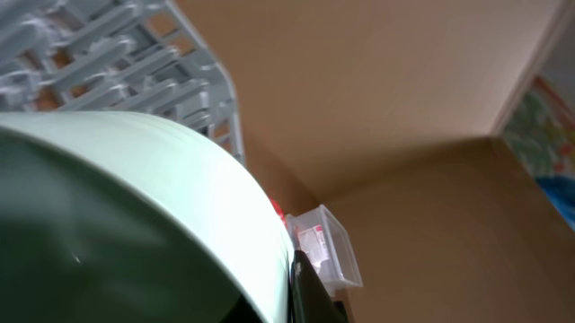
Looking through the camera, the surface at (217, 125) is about 39.2 centimeters away.
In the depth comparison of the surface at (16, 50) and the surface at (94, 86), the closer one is the surface at (16, 50).
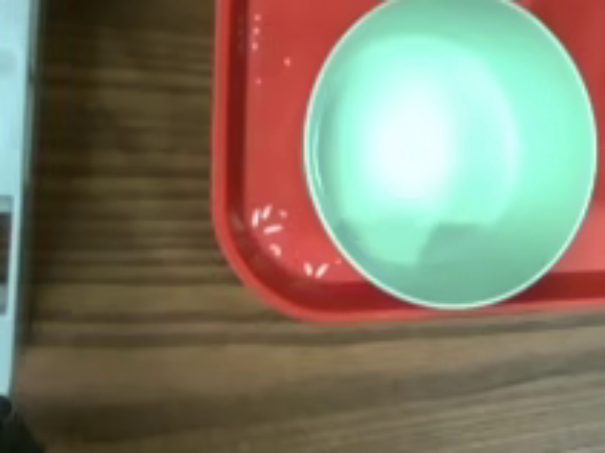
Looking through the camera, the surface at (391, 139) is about 37.3 centimeters away.
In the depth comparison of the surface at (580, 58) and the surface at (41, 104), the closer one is the surface at (41, 104).
